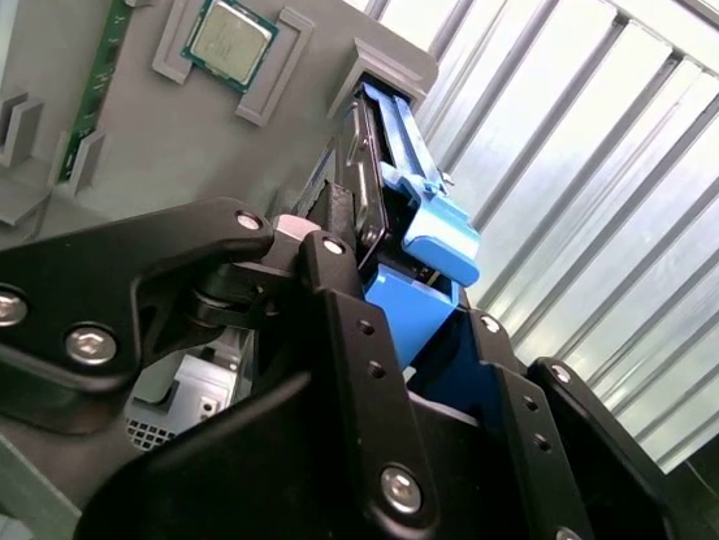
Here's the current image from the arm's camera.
Operator: Measure the surface at <620, 27> to the surface at <436, 160>, straight line. Use centimeters. Tell me briefly.
Robot: Best guess: 11.9 centimeters.
Operator: Measure the surface at <185, 458> to the surface at <468, 404>, straight line. Use centimeters. Tell me briefly.
Robot: Best guess: 6.1 centimeters.
Operator: Measure the surface at <641, 135> to the surface at <542, 180>, straight line. Use centimeters. Tell me briefly.
Robot: Best guess: 6.1 centimeters.
Operator: Which is closest to the camera between the surface at <572, 340> and the surface at <185, 458>? Answer in a sentence.
Robot: The surface at <185, 458> is in front.
Operator: Tell me which of the surface at <468, 404> and the surface at <542, 180> sits nearer to the lens. Tell me briefly.
Robot: The surface at <468, 404>, it seems.
Operator: I'd like the distance from the camera to the surface at <436, 160>. Use centimeters. Answer in a sentence.
Robot: It's 31.3 centimeters away.
Operator: Check whether the distance from the camera to the surface at <620, 27> exceeds 55 centimeters. True or false?
Robot: False.
Operator: Camera-to-surface at <641, 135> range in centimeters? Tell me briefly.
Robot: About 31.0 centimeters from the camera.
